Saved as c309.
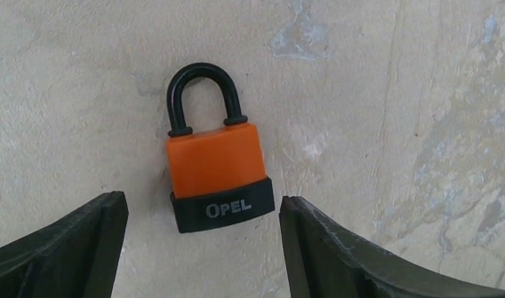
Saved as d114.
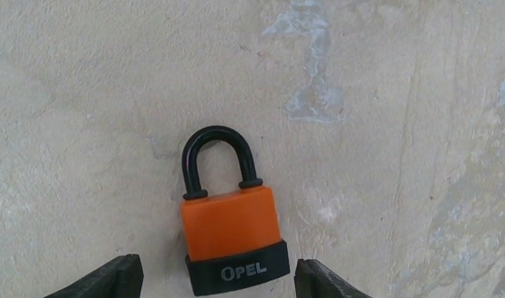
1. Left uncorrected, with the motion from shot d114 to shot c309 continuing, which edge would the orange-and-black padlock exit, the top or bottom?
top
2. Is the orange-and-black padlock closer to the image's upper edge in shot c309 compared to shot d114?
yes
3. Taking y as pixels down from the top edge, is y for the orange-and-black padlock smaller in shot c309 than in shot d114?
yes
